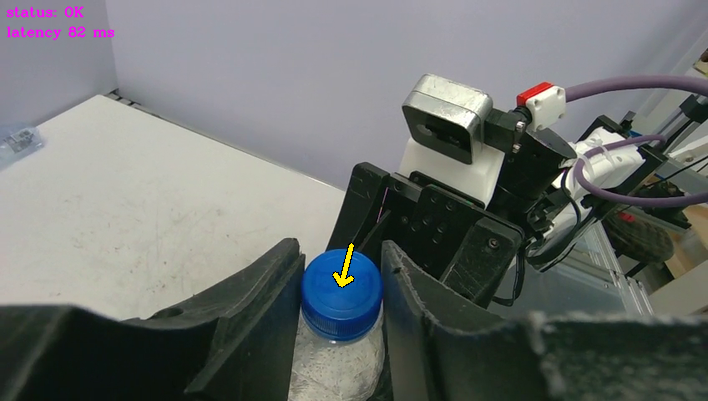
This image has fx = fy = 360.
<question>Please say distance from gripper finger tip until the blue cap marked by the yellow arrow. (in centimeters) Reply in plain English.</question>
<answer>Around 2.6 cm to the blue cap marked by the yellow arrow.</answer>
